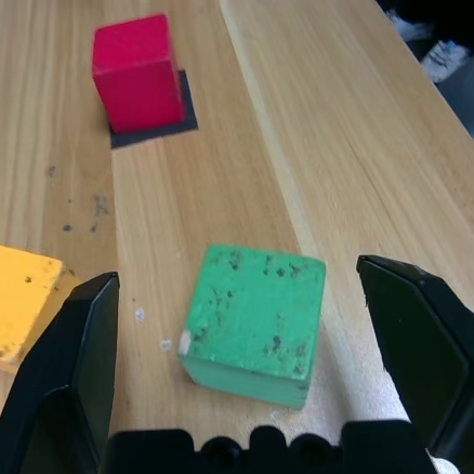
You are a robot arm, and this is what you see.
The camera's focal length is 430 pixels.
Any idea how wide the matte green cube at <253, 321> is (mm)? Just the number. 39
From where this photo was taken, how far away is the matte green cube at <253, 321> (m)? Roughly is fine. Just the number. 0.13
